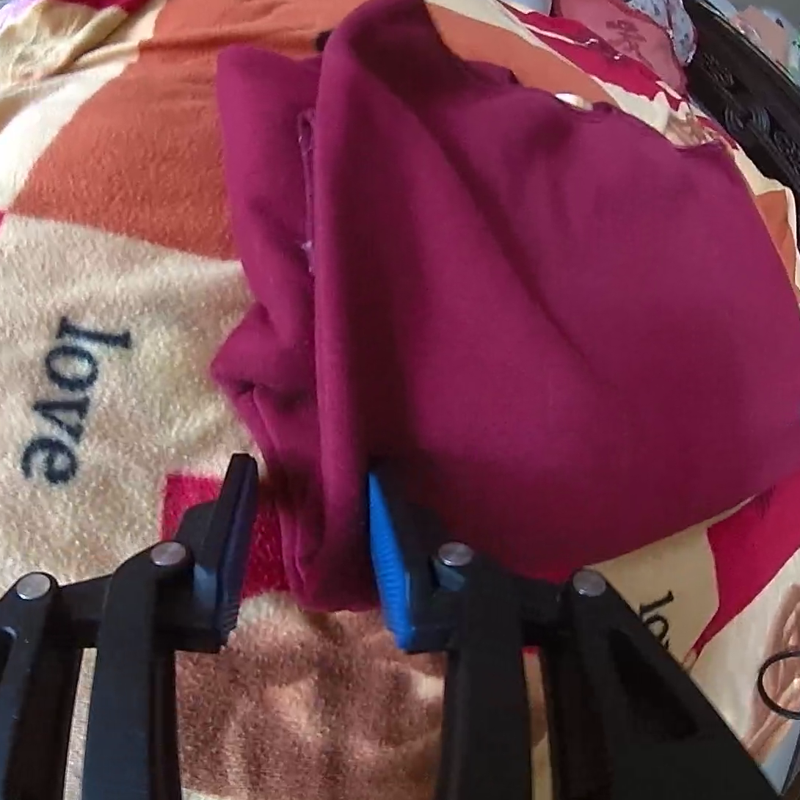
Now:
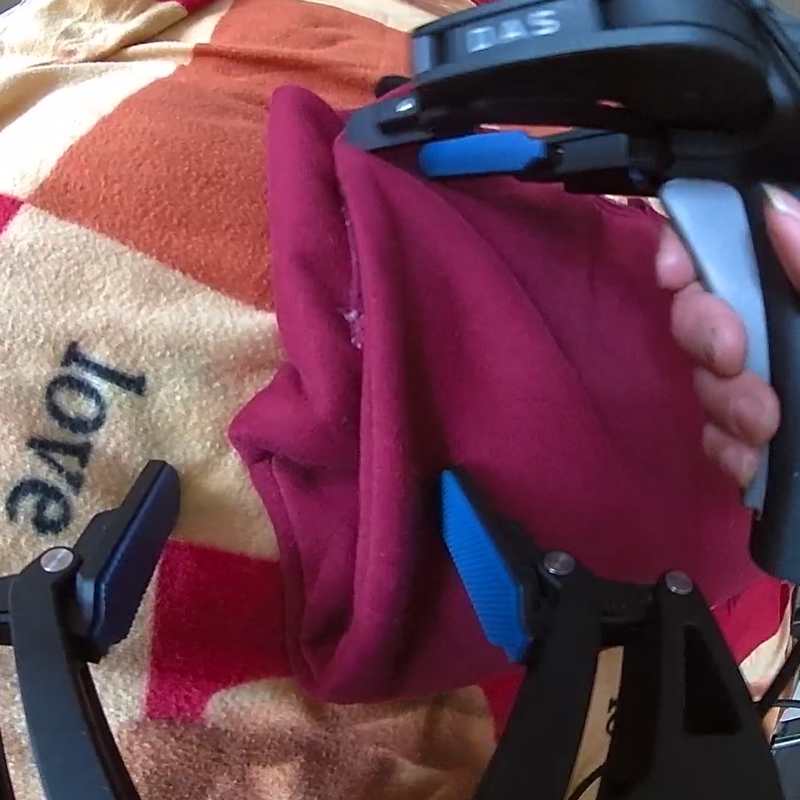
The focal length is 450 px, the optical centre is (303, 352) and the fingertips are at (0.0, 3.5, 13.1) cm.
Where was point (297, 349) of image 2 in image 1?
[259, 286]
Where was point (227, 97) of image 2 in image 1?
[174, 83]
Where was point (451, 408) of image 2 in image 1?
[407, 314]
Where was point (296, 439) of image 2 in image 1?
[262, 362]
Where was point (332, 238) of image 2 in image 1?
[284, 179]
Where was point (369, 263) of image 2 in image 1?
[319, 192]
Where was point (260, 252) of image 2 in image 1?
[220, 211]
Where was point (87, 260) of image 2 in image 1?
[67, 248]
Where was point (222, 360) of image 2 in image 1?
[194, 307]
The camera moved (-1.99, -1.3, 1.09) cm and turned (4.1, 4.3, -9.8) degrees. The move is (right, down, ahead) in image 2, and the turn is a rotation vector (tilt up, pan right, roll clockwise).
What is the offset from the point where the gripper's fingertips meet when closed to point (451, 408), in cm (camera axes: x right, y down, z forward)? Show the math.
Same point in image 1: (407, 314)
Lens distortion: small
With the camera's turn undone = (407, 314) rotated by (-4.1, -4.3, 9.8) degrees = (374, 362)
Shift in x = 374 - 451 = -77 px
Pixels from centre = 374 - 303 = 71 px
Depth = (focal length · move right - pixels from centre · move ahead) / shift = (450 · (-1.99) - 71 · 1.09) / (-77) = (-895.5 - 77.39) / (-77) = -972.89 / (-77) = 12.6 cm
Right of the camera ≈ 4.3 cm
Down from the camera ≈ 1.6 cm
From the fingertips = (right, down, depth) - fingertips = (4.3, 1.6, 12.6) - (0.0, 3.5, 13.1) = (4.3, -1.9, -0.5) cm
Would closing now pinch that exact spot? no
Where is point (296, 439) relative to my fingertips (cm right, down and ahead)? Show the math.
Same point in image 1: (262, 362)
Lens distortion: small
With the camera's turn undone = (262, 362) rotated by (-4.1, -4.3, 9.8) degrees = (224, 384)
Shift in x = 224 - 296 = -72 px
Pixels from centre = 224 - 303 = -79 px
Depth = (focal length · move right - pixels from centre · move ahead) / shift = (450 · (-1.99) - (-79) · 1.09) / (-72) = (-895.5 - (-86.11)) / (-72) = -809.39 / (-72) = 11.2 cm
Right of the camera = (x - centre x) · depth / focal length = (296 - 303) · 11.2 / 450 = -0.2 cm
Down from the camera = (y - centre y) · depth / focal length = (439 - 352) · 11.2 / 450 = 2.2 cm
From the fingertips = (right, down, depth) - fingertips = (-0.2, 2.2, 11.2) - (0.0, 3.5, 13.1) = (-0.2, -1.3, -1.9) cm
Would closing now pinch that exact spot? maybe
